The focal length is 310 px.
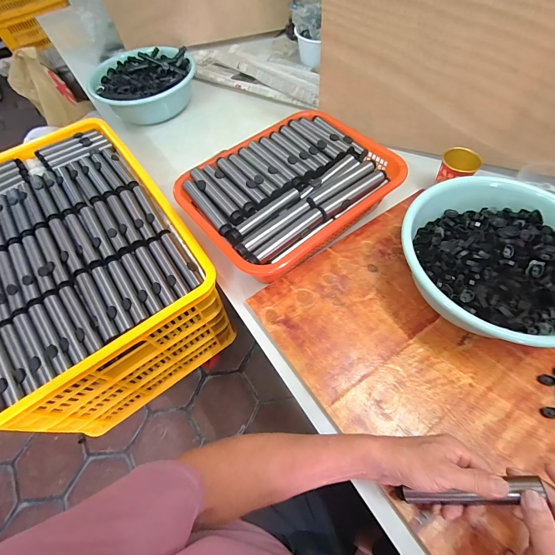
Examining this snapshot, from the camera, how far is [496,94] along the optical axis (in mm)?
586

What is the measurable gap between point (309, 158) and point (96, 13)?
969mm

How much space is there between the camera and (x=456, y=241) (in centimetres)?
50.0

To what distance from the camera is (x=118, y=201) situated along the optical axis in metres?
0.633

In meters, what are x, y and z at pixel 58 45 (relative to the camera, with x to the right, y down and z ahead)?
(-0.899, -0.952, 1.261)

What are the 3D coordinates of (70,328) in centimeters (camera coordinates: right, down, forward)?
(-33.7, 8.4, 50.1)

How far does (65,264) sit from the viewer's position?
55.5 cm

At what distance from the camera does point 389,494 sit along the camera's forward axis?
393mm

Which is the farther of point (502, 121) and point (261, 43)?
point (261, 43)

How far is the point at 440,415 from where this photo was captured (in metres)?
0.436

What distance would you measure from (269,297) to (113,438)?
2.957ft

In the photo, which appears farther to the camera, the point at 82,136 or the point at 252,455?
the point at 82,136

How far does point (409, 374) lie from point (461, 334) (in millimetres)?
111

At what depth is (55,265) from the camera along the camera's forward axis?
55.4cm

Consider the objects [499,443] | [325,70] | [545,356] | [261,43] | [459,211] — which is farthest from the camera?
[261,43]

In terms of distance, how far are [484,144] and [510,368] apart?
0.468 m

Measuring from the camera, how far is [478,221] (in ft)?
1.704

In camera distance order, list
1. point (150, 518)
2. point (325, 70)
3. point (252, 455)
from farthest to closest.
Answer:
1. point (325, 70)
2. point (252, 455)
3. point (150, 518)

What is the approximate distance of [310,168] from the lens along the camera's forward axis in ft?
1.920

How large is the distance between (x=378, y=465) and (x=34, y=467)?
1.235m

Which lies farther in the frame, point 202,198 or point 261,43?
point 261,43

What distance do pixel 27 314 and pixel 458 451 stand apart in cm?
66.4

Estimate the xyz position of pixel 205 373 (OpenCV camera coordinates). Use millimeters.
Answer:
(-266, 355, 1139)
